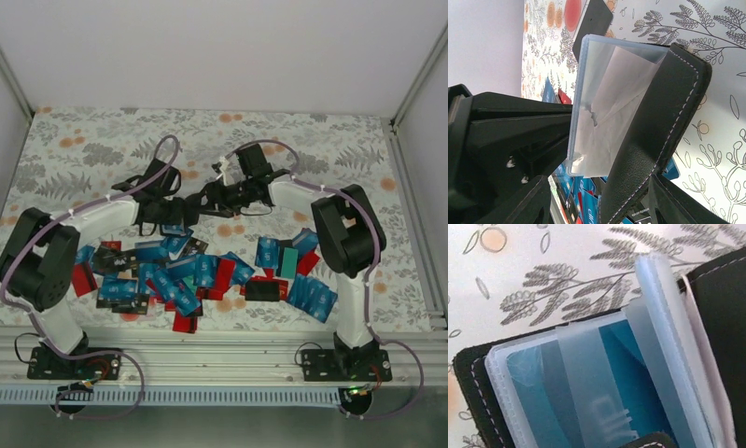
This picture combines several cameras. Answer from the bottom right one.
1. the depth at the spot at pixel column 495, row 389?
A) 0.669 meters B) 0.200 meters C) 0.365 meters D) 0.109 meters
D
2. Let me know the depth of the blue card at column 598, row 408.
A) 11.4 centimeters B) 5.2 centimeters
A
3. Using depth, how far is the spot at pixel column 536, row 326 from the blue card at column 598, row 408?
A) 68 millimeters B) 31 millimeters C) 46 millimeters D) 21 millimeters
C
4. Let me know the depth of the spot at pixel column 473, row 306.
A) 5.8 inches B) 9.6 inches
A
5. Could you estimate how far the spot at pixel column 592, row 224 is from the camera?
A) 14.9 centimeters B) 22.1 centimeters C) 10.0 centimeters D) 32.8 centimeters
A
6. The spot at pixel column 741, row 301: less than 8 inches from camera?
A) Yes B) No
A
